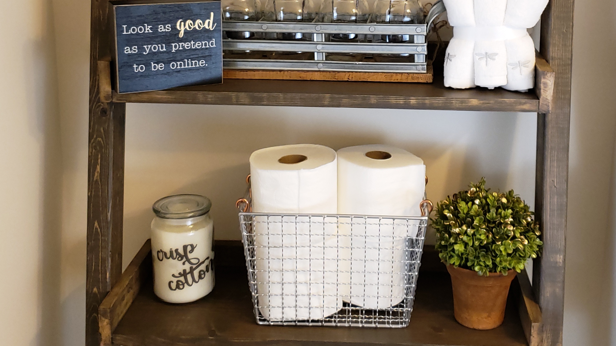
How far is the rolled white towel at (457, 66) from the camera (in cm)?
112.4
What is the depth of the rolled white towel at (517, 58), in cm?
110.7
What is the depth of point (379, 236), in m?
1.17
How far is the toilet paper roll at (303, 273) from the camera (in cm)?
116.7
